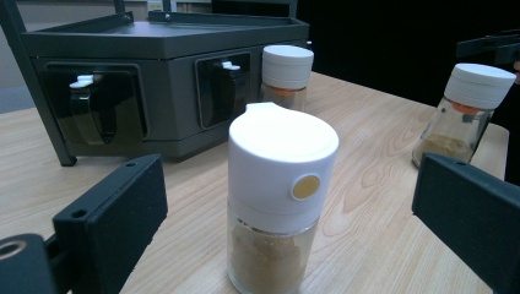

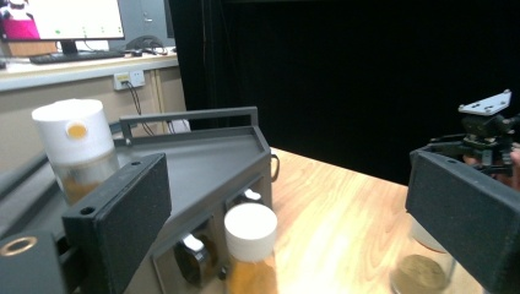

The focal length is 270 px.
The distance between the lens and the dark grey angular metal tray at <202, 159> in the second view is 390 mm.
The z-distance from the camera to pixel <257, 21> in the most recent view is 1274 mm.
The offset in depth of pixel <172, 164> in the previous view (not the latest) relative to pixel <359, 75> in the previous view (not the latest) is -644 mm.
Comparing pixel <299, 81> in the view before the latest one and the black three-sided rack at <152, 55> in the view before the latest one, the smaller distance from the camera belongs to the black three-sided rack at <152, 55> in the view before the latest one.
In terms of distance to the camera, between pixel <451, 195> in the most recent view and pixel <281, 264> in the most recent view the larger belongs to pixel <281, 264> in the most recent view.
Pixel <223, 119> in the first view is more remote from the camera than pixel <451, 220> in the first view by 264 mm.
